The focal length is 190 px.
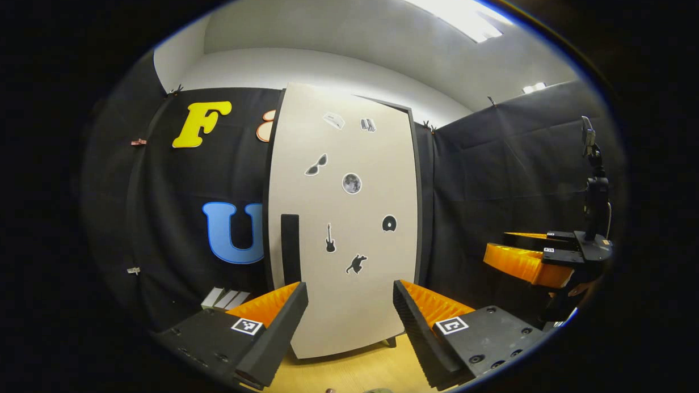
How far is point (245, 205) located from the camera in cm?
74.2

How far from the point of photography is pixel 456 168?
1100 millimetres

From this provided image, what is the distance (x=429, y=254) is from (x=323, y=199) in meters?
1.088

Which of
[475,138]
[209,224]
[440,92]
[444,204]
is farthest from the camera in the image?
[440,92]

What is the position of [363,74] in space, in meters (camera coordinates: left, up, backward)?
(-0.130, 1.259, -1.296)

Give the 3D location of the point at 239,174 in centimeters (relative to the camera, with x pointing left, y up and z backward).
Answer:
(51.7, 11.7, -73.9)

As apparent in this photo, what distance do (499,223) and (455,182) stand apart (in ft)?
1.501

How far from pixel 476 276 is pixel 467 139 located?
102.1 cm

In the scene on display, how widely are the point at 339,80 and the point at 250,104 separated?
74.8 centimetres

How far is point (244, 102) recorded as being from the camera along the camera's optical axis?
2.466 ft

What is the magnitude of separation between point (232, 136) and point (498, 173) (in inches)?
57.57

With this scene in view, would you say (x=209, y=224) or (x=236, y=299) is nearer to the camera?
(x=236, y=299)

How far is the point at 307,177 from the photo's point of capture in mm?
352

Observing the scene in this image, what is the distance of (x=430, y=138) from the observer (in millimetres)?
1307

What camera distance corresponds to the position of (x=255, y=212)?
0.764 m

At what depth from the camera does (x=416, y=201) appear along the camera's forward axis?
0.471 meters

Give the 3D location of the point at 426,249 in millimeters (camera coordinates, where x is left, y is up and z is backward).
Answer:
(-528, -410, -1119)

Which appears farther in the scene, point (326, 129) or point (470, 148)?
point (470, 148)

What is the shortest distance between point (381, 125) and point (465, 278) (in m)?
1.100

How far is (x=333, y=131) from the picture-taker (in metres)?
0.394

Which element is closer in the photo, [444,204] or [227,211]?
[227,211]

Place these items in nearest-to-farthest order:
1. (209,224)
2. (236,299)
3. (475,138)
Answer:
(236,299)
(209,224)
(475,138)

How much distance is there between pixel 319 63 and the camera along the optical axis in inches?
43.16
